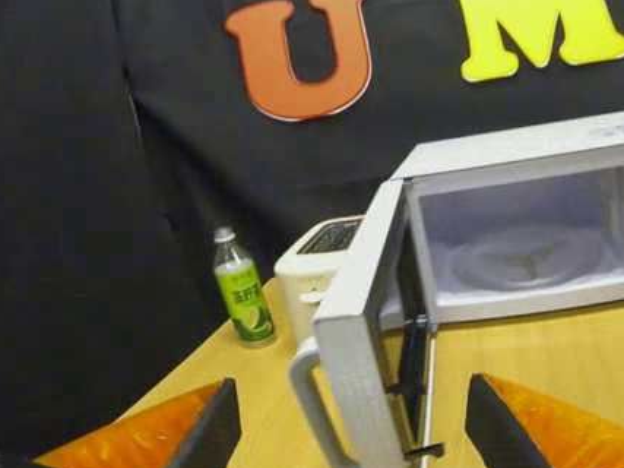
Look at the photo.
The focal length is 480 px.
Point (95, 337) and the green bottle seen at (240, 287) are 44.1 centimeters apart.
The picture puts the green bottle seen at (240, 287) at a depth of 63.6 centimeters.
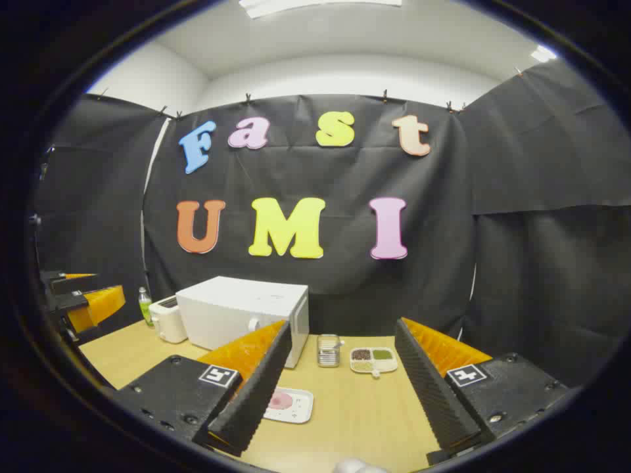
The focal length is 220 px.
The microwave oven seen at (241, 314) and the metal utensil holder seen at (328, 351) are 33.5 centimeters apart.
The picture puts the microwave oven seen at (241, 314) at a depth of 55.4 centimeters.
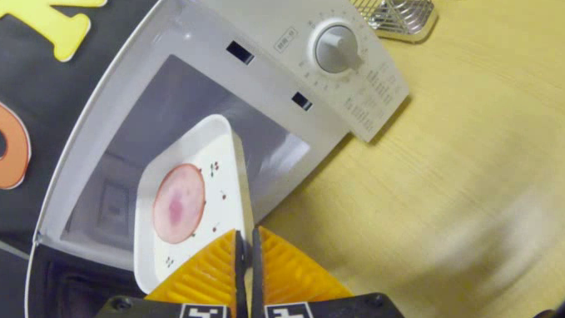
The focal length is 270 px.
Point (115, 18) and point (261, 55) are 46.2 centimeters apart.
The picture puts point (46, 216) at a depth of 20.0 centimeters.
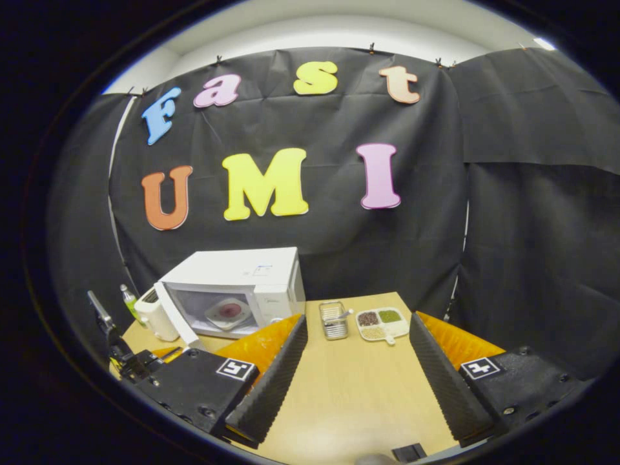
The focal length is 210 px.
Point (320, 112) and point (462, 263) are 108.2 centimeters apart.
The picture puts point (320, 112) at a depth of 74.3 centimeters.
